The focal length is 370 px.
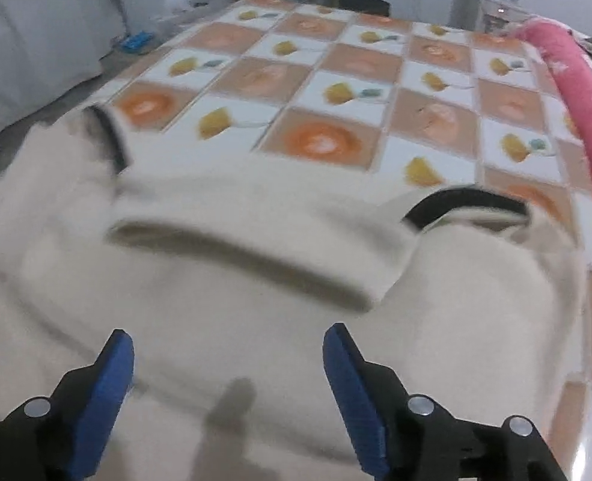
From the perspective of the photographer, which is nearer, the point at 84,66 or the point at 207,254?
the point at 207,254

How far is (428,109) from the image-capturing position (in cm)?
38.4

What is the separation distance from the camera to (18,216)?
23.7 cm

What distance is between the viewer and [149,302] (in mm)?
213

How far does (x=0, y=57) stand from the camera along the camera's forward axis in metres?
1.030

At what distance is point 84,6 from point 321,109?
1.730m

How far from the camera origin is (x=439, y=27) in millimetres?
546

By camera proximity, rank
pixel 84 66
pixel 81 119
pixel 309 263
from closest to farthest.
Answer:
pixel 309 263 < pixel 81 119 < pixel 84 66

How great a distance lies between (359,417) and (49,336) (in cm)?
20.2

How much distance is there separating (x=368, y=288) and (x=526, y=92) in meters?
0.416

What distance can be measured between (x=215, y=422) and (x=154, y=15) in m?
1.983

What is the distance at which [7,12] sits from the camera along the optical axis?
0.961 meters

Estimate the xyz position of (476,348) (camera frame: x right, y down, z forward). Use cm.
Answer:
(10.6, 6.0, 19.2)

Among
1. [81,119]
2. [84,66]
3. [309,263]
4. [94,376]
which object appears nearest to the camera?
[94,376]

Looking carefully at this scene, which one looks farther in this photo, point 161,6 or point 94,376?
point 161,6

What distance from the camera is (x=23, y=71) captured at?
1.161 meters

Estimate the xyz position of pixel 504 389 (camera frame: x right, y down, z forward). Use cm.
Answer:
(12.2, 8.2, 17.7)

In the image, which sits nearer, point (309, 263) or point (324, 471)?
point (324, 471)

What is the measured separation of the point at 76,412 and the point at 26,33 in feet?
5.677

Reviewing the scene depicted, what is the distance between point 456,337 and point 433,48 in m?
0.472

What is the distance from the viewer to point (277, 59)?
44.2 centimetres

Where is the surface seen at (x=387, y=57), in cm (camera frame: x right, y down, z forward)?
(13.6, -24.8, 46.3)

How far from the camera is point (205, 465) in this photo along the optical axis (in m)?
0.163
